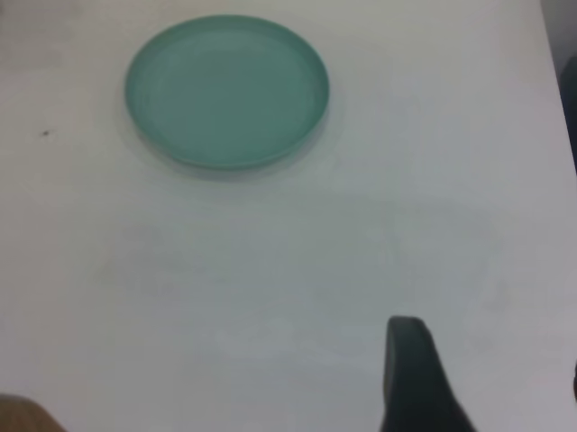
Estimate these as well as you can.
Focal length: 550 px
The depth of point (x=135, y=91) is 21 inches.
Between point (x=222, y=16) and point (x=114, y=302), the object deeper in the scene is point (x=222, y=16).
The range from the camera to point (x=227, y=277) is 18 inches.
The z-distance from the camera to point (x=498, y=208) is 20 inches.
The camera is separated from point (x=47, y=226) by 19 inches.
